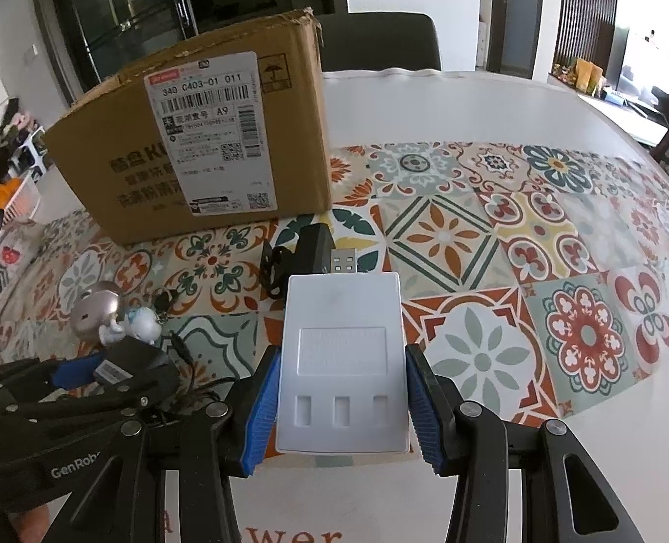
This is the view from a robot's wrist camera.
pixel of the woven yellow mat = No woven yellow mat in this image.
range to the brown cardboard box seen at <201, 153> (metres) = 0.18
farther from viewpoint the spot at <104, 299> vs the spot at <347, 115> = spot at <347, 115>
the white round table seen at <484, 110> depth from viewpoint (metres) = 0.35
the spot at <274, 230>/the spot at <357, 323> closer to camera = spot at <357, 323>
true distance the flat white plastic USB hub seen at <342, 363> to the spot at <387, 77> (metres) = 0.52
